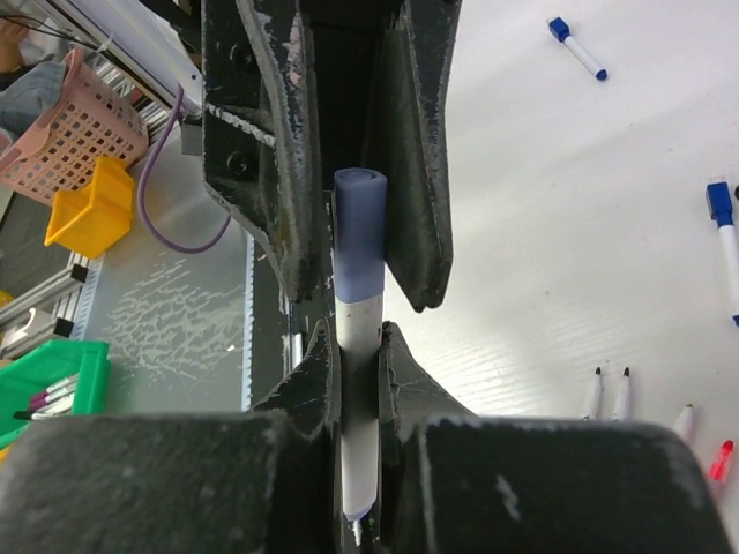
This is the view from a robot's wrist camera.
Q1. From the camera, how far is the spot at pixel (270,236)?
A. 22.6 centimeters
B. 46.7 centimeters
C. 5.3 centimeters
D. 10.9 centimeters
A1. D. 10.9 centimeters

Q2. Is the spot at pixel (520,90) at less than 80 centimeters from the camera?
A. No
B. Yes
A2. B. Yes

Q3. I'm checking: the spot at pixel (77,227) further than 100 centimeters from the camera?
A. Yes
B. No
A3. B. No

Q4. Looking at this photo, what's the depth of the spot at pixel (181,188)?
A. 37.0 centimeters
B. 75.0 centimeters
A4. B. 75.0 centimeters

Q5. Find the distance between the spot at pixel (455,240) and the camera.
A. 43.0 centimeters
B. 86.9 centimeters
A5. A. 43.0 centimeters

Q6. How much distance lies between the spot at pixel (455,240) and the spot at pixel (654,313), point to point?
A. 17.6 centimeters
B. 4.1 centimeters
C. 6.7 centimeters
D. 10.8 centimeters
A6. A. 17.6 centimeters

